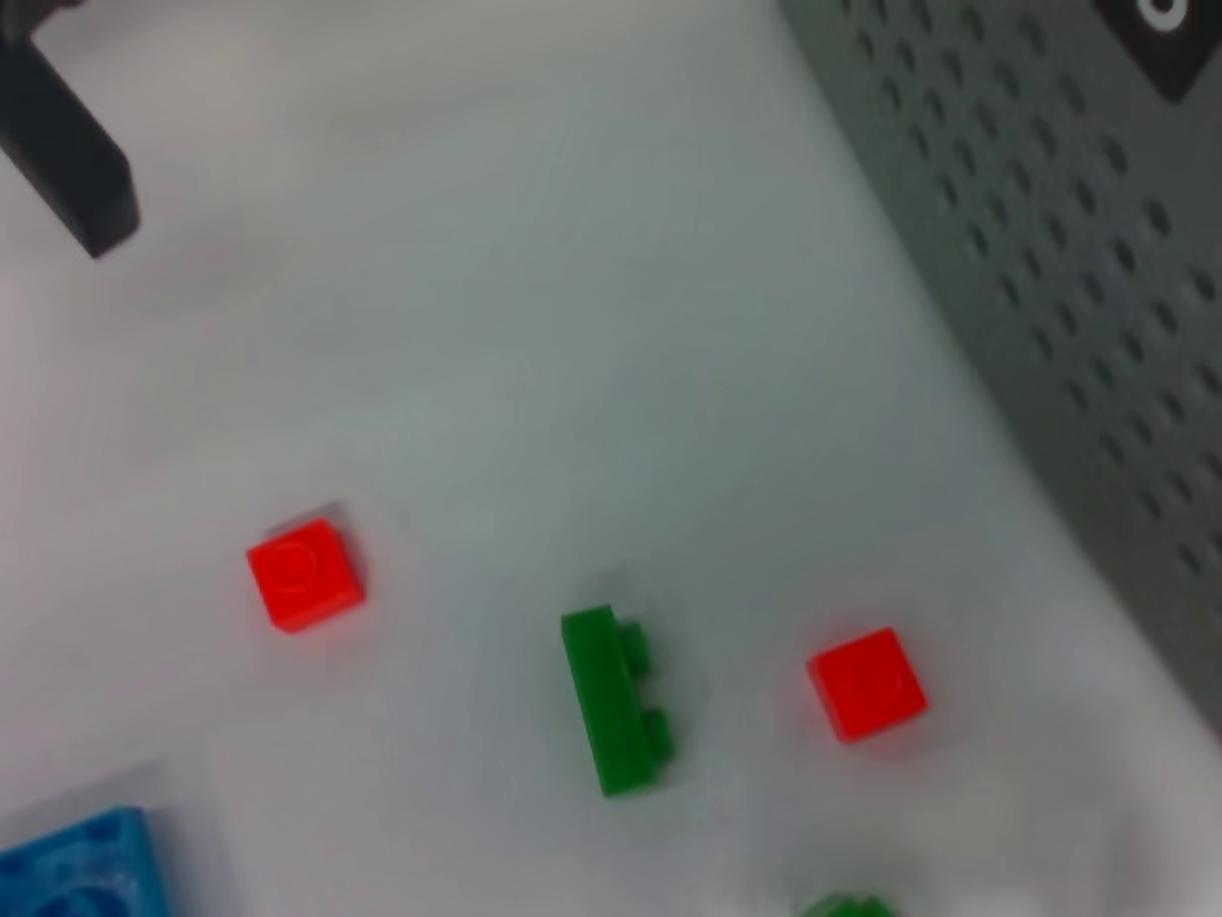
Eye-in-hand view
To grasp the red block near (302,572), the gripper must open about 1.6 cm.
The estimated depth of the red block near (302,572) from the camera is 21.1 cm.
